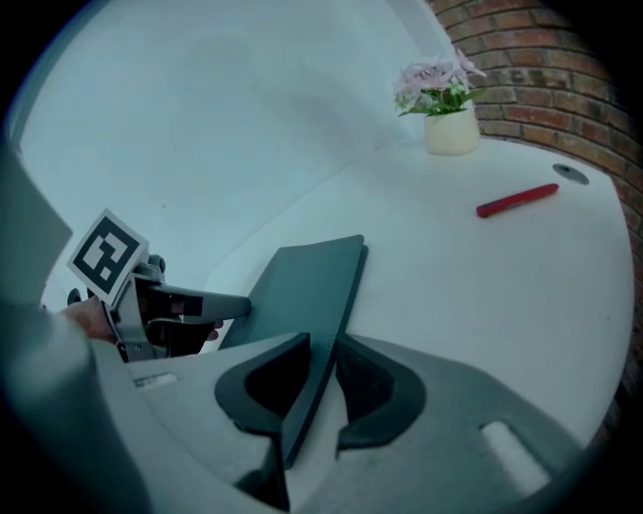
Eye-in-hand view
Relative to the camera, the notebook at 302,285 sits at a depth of 6.2 in.
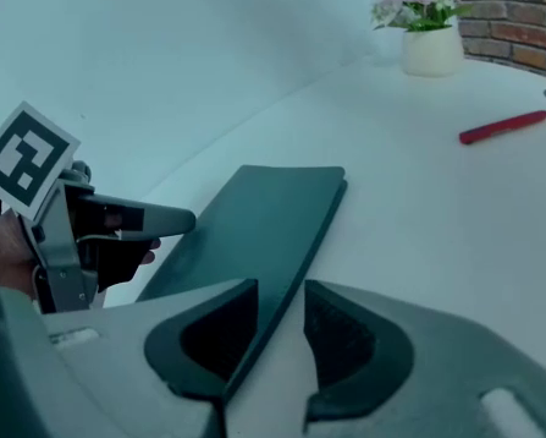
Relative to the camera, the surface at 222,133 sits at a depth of 17.0 in.
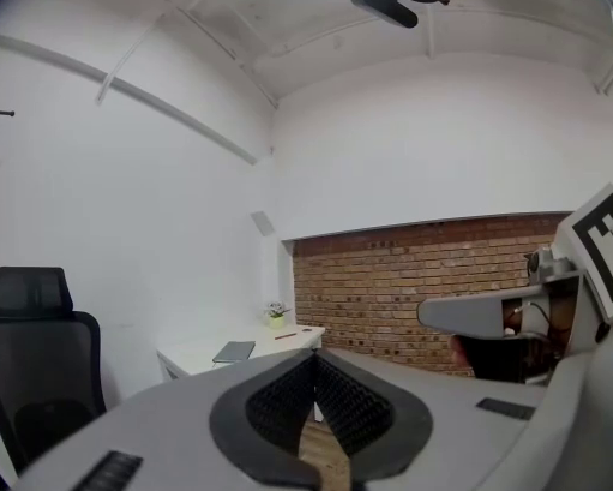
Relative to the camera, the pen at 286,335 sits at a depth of 40.9 in.
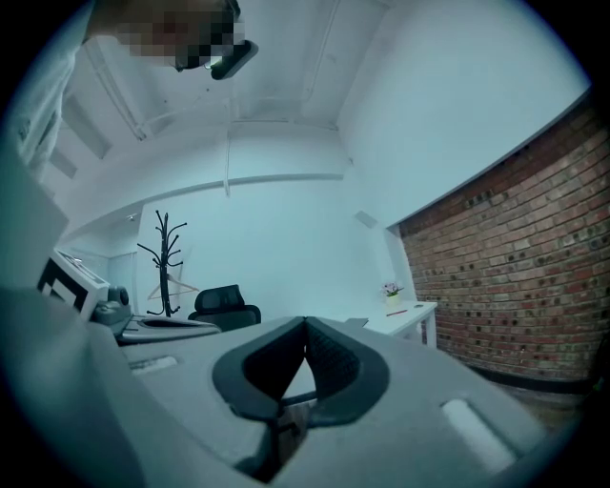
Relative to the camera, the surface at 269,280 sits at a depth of 47.4 in.
